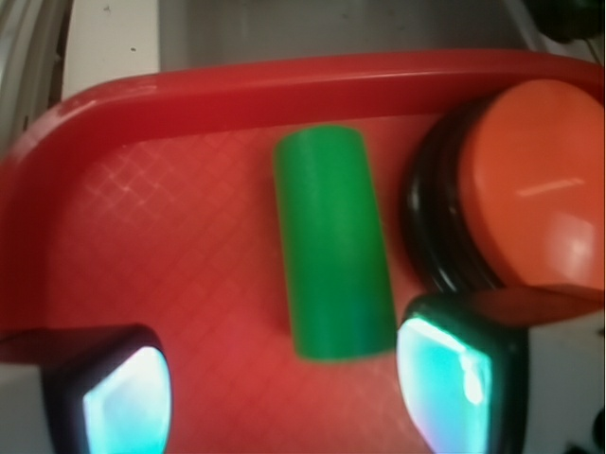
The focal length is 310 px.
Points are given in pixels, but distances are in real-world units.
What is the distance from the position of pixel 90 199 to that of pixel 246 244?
59mm

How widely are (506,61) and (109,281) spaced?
0.158 metres

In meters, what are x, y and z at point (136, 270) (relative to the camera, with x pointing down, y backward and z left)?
(0.013, -0.106, 0.052)

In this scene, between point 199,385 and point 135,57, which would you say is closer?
point 199,385

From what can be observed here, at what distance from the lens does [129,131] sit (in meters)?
0.109

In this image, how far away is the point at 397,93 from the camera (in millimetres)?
106

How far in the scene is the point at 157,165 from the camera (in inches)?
4.45

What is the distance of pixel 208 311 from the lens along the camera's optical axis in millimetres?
104

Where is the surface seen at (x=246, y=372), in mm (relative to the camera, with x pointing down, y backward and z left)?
(46, -101, 13)

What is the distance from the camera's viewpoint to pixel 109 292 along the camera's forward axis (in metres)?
0.104

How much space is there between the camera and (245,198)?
112 millimetres

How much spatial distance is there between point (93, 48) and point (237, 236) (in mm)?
117

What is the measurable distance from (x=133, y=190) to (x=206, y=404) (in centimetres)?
7.8

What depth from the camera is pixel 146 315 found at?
103 millimetres

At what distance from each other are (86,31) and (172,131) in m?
0.084

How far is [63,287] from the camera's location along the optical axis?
0.104 meters

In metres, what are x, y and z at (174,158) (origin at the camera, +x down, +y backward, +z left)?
(-0.027, -0.113, 0.041)

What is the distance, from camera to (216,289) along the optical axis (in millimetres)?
105

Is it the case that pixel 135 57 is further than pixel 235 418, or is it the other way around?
pixel 135 57

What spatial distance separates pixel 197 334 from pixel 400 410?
0.234 feet
